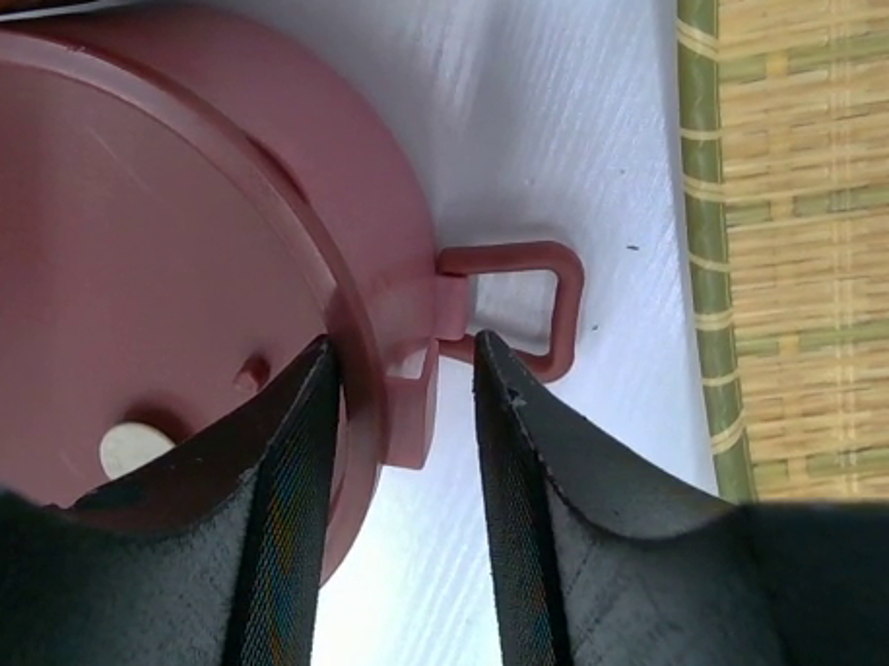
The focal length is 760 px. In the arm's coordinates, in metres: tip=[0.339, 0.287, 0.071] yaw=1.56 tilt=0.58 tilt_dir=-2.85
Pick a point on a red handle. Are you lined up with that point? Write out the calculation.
Red handle: at (515, 257)
Spot straight below the gripper: (436, 274)
Offset right in the image ≈ 0.018 m
Offset up in the image ≈ 0.001 m
Image right, in the arm's axes = (cos(yaw), sin(yaw)) = (cos(1.56), sin(1.56)) = (0.011, 1.000)
Image up, in the arm's axes = (-sin(yaw), cos(yaw)) = (-1.000, 0.011)
Move = offset right × image right + offset up × image up = 0.018 × (0.011, 1.000) + 0.001 × (-1.000, 0.011) = (-0.001, 0.018) m
New position = tip + move = (0.339, 0.287) + (-0.001, 0.018) = (0.338, 0.305) m
Length of the move = √((-0.001)² + 0.018²) = 0.018 m
Lined up (within 0.02 m)? 0.018 < 0.02, so yes
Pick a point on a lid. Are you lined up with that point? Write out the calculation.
Lid: at (63, 257)
Spot straight below the gripper: (436, 274)
Offset right in the image ≈ -0.077 m
Offset up in the image ≈ 0.010 m
Image right, in the arm's axes = (cos(yaw), sin(yaw)) = (cos(1.56), sin(1.56)) = (0.011, 1.000)
Image up, in the arm's axes = (-sin(yaw), cos(yaw)) = (-1.000, 0.011)
Move = offset right × image right + offset up × image up = -0.077 × (0.011, 1.000) + 0.010 × (-1.000, 0.011) = (-0.011, -0.077) m
New position = tip + move = (0.339, 0.287) + (-0.011, -0.077) = (0.328, 0.210) m
Length of the move = √((-0.011)² + (-0.077)²) = 0.078 m
Lined up (within 0.02 m)? 0.078 ≥ 0.02, so no
